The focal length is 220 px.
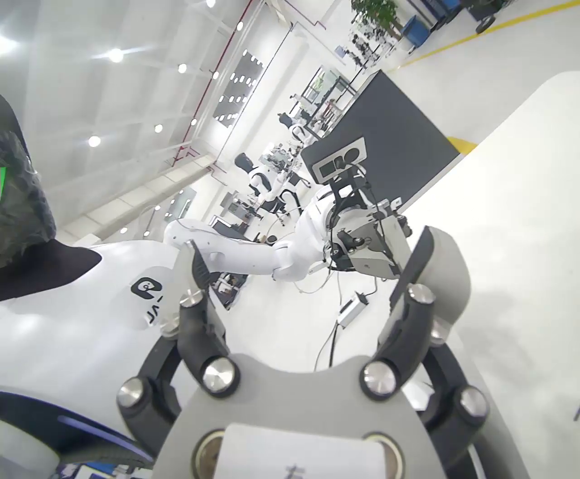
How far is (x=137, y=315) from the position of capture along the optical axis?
9.67 inches

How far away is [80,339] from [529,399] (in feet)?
1.797

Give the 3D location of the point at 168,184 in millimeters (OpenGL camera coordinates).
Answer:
(-3304, 1167, -5449)

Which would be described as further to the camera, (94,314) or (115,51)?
(115,51)

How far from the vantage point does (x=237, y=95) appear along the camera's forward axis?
605.0 centimetres

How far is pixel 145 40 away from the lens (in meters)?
3.457

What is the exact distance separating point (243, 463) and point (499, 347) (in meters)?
0.448

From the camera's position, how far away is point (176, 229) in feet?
1.548

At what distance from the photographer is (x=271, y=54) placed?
18.185ft

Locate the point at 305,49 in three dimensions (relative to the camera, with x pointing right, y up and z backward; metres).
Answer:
(0.182, 4.544, -5.340)

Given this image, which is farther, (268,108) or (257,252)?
(268,108)

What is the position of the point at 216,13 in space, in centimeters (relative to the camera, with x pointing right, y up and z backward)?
(-178.1, 467.0, -440.7)

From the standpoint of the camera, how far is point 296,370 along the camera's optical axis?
67.57 inches

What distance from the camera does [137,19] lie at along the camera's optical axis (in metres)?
3.116

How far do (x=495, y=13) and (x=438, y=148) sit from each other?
9.314 ft

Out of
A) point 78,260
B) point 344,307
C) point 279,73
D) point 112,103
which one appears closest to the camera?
point 78,260

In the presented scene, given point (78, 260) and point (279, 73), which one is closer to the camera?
point (78, 260)

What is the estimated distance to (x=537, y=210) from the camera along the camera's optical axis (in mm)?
392

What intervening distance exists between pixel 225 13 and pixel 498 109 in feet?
19.350

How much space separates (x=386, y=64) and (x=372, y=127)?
452.8cm

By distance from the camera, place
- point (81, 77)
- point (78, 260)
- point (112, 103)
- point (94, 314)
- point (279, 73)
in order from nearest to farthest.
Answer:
point (94, 314), point (78, 260), point (81, 77), point (112, 103), point (279, 73)

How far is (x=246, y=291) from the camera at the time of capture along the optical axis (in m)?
4.149

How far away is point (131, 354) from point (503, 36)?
12.138 ft
